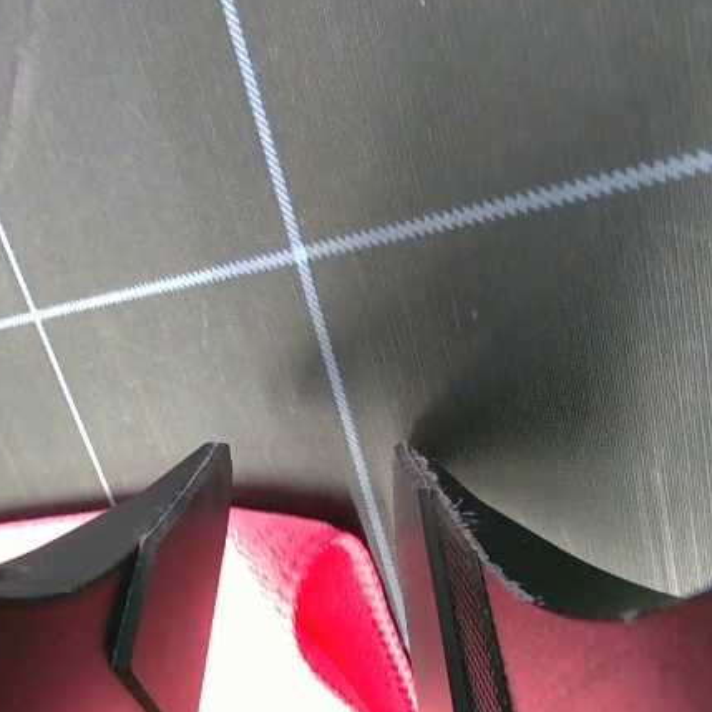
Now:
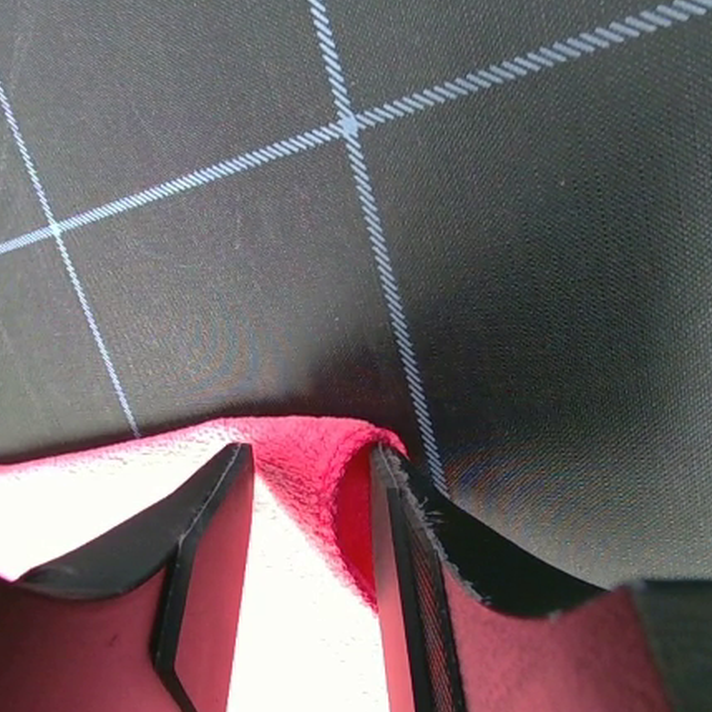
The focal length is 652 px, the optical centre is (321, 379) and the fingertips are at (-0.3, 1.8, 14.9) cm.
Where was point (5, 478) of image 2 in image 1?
out of view
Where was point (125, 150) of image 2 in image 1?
[102, 255]
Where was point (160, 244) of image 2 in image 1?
[134, 336]
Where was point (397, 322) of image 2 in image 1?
[344, 416]
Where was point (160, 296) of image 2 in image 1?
[133, 380]
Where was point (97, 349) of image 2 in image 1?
[73, 422]
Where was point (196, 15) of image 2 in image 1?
[168, 153]
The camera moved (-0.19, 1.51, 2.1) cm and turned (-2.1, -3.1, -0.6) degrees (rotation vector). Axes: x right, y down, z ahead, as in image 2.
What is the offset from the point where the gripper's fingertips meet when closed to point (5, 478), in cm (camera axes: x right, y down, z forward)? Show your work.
Match in image 1: out of view, so can't triangulate
Depth ~ 25.2 cm
Right of the camera = (x - centre x) * depth / focal length = (5 - 321) * 25.2 / 652 = -12.2 cm
Down from the camera = (y - centre y) * depth / focal length = (478 - 379) * 25.2 / 652 = 3.8 cm
Offset = (right, down, depth) - fingertips = (-12.2, 3.8, 25.2) - (-0.3, 1.8, 14.9) = (-11.9, 2.0, 10.3) cm
Would the fingertips close on that exact spot? no
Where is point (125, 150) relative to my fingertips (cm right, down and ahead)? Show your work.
Match in image 1: (102, 255)
Lens distortion: small
With the camera's turn undone = (102, 255) rotated by (2.1, 3.1, 0.6) degrees = (140, 230)
Parallax in y = 230 - 150 = 80 px
Pixels from centre = 230 - 379 = -149 px
Depth = (focal length * move down - pixels from centre * move ahead) / parallax = (652 * 1.51 - (-149) * 2.1) / 80 = (984.52 - (-312.9)) / 80 = 1297.42 / 80 = 16.2 cm
Right of the camera = (x - centre x) * depth / focal length = (125 - 321) * 16.2 / 652 = -4.9 cm
Down from the camera = (y - centre y) * depth / focal length = (150 - 379) * 16.2 / 652 = -5.7 cm
Offset = (right, down, depth) - fingertips = (-4.9, -5.7, 16.2) - (-0.3, 1.8, 14.9) = (-4.6, -7.5, 1.3) cm
Would the fingertips close on that exact spot? no
